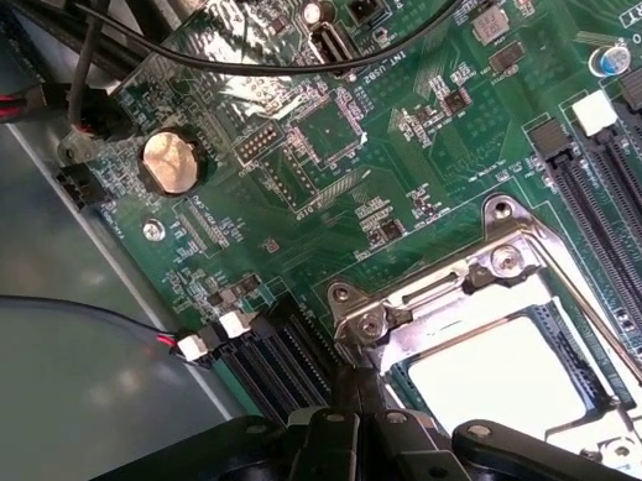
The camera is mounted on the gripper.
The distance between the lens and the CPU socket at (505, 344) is 0.143 metres.
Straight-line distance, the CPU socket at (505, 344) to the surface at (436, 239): 0.037 metres.
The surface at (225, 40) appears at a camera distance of 0.144 metres.
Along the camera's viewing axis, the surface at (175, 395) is 0.170 metres out.
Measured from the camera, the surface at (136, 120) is 0.161 metres away.
